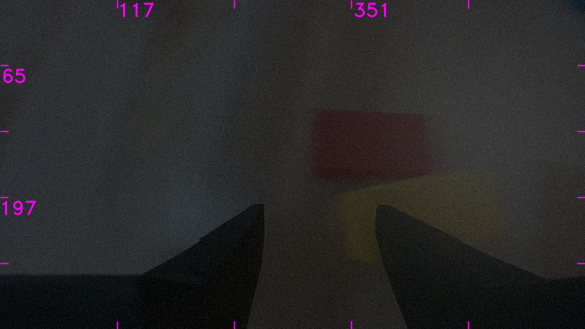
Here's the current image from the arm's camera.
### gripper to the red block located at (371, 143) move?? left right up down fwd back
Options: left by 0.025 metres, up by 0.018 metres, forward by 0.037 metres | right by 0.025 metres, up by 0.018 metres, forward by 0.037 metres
right by 0.025 metres, up by 0.018 metres, forward by 0.037 metres

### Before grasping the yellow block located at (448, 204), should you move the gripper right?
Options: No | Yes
Yes

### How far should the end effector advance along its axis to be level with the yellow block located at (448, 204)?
0.012 metres

